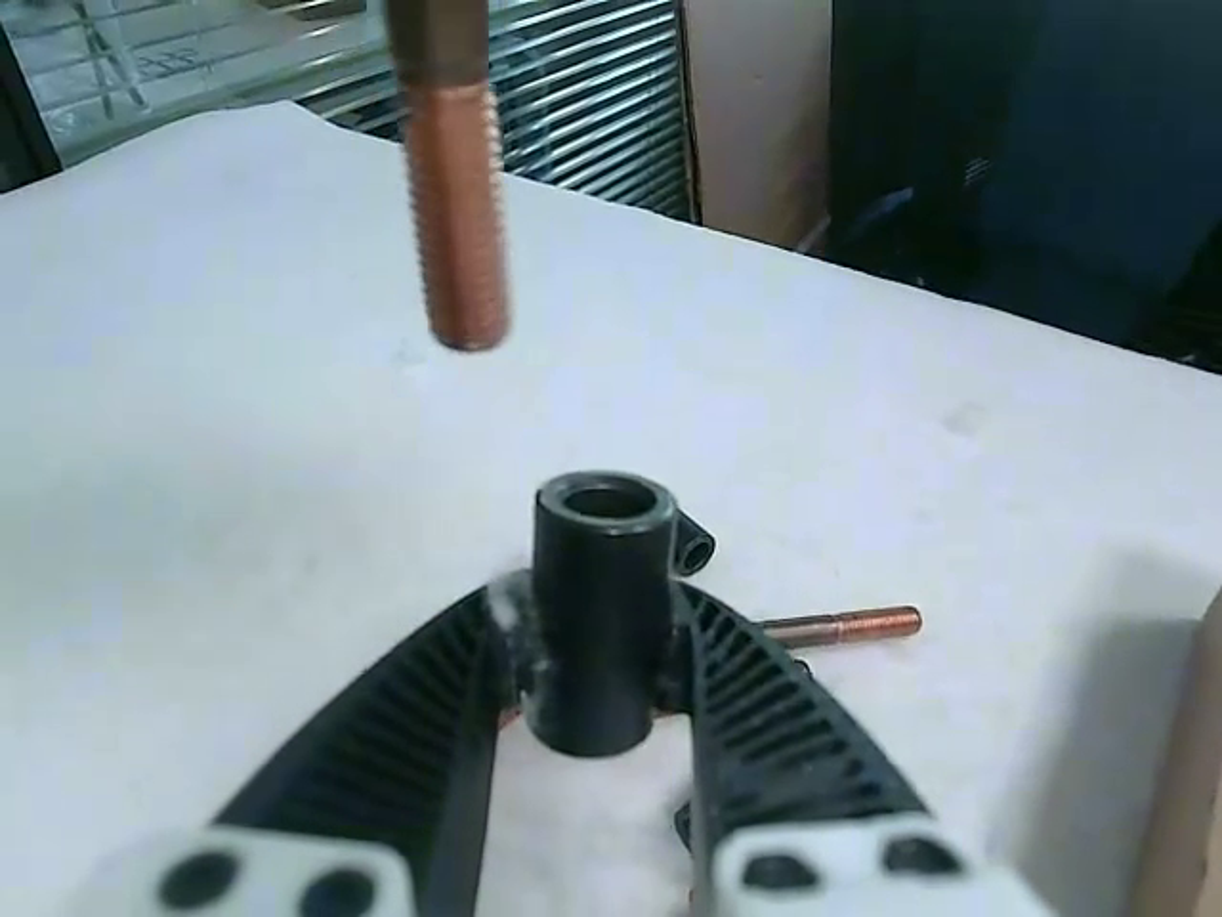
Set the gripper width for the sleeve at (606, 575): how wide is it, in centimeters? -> 1.9 centimeters
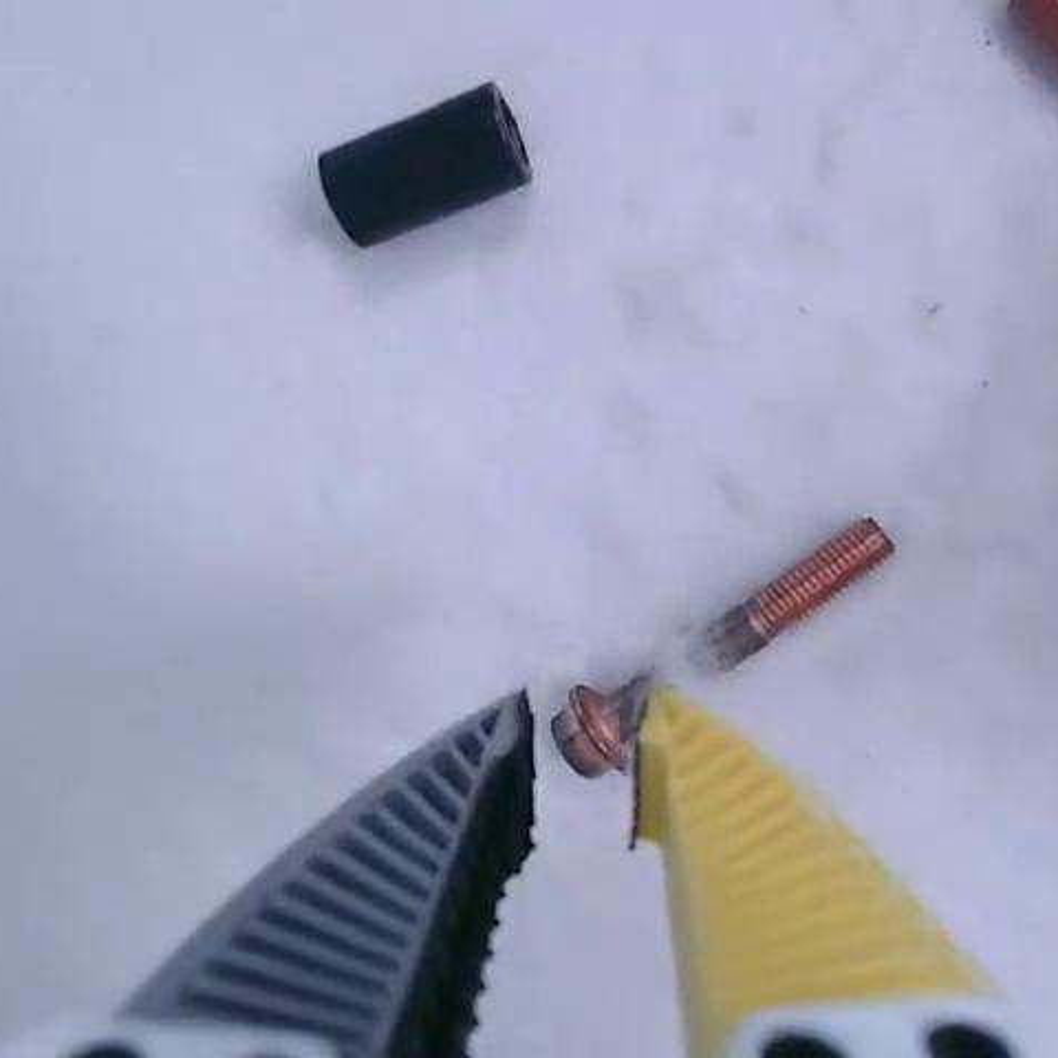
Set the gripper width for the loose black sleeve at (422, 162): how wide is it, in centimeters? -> 1.7 centimeters
